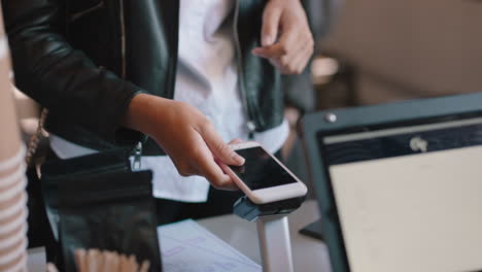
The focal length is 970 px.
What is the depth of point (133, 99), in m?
1.46
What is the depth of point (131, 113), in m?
1.46
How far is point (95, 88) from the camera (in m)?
1.50
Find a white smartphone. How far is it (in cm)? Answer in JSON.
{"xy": [264, 175], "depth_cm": 128.1}
